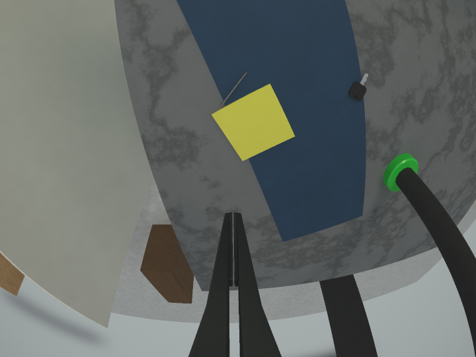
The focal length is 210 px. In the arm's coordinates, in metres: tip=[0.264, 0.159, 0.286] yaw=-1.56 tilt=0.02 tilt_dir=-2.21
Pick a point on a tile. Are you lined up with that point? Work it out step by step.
Tile: at (255, 122)
Going straight down, the gripper lands at: (230, 99)
Error right in the image: about 0.036 m
Error up in the image: about -0.034 m
Image right, in the arm's axes = (cos(yaw), sin(yaw)) = (cos(-1.56), sin(-1.56)) = (0.011, -1.000)
Image up, in the arm's axes = (-sin(yaw), cos(yaw)) = (1.000, 0.011)
Move = error right * image right + error up * image up = 0.036 * (0.011, -1.000) + (-0.034) * (1.000, 0.011) = (-0.034, -0.036) m
Target = tip + move = (0.264, 0.159) + (-0.034, -0.036) = (0.230, 0.123) m
Length of the move = sqrt((-0.034)^2 + (-0.036)^2) = 0.050 m
Lined up (within 0.02 m)? 0.050 >= 0.02, so no
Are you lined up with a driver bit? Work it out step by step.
Driver bit: at (234, 88)
Going straight down, the gripper lands at: (230, 99)
Error right in the image: about 0.004 m
Error up in the image: about 0.016 m
Image right, in the arm's axes = (cos(yaw), sin(yaw)) = (cos(-1.56), sin(-1.56)) = (0.011, -1.000)
Image up, in the arm's axes = (-sin(yaw), cos(yaw)) = (1.000, 0.011)
Move = error right * image right + error up * image up = 0.004 * (0.011, -1.000) + 0.016 * (1.000, 0.011) = (0.016, -0.004) m
Target = tip + move = (0.264, 0.159) + (0.016, -0.004) = (0.280, 0.155) m
Length of the move = sqrt(0.016^2 + (-0.004)^2) = 0.016 m
Lined up (within 0.02 m)? 0.016 < 0.02, so yes
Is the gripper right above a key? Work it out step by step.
Key: at (358, 89)
Going straight down, the gripper lands at: (230, 99)
Error right in the image: about 0.193 m
Error up in the image: about 0.031 m
Image right, in the arm's axes = (cos(yaw), sin(yaw)) = (cos(-1.56), sin(-1.56)) = (0.011, -1.000)
Image up, in the arm's axes = (-sin(yaw), cos(yaw)) = (1.000, 0.011)
Move = error right * image right + error up * image up = 0.193 * (0.011, -1.000) + 0.031 * (1.000, 0.011) = (0.033, -0.193) m
Target = tip + move = (0.264, 0.159) + (0.033, -0.193) = (0.297, -0.034) m
Length of the move = sqrt(0.033^2 + (-0.193)^2) = 0.196 m
Lined up (within 0.02 m)? 0.196 >= 0.02, so no
